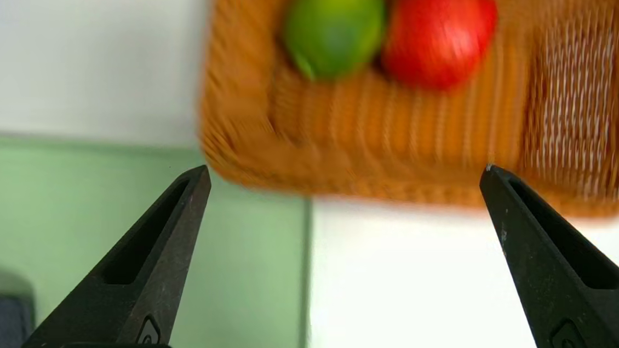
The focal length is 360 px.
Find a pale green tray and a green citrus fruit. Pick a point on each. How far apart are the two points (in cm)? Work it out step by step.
Pale green tray: pixel (56, 195), depth ≈ 27.7 cm
Green citrus fruit: pixel (336, 20), depth ≈ 23.6 cm
Gap in the image plane ≈ 24.7 cm
Depth gap = 27.7 − 23.6 = 4.1 cm
Distance = √(gap in the image plane² + depth gap²) = √(24.7² + 4.1²) = 25.0 cm
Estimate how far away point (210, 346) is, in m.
0.286
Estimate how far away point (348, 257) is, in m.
0.302
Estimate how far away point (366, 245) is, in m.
0.304
